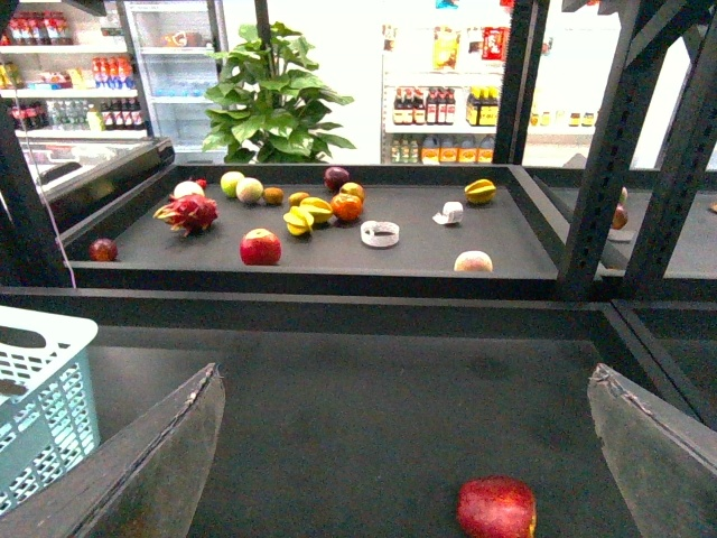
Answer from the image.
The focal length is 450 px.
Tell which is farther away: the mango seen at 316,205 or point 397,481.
The mango seen at 316,205

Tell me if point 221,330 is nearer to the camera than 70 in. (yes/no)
Yes

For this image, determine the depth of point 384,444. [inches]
24.5 in

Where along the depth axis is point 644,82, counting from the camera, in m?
0.630 m

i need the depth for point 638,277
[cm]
80.3 cm

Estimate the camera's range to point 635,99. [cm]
64.2 cm

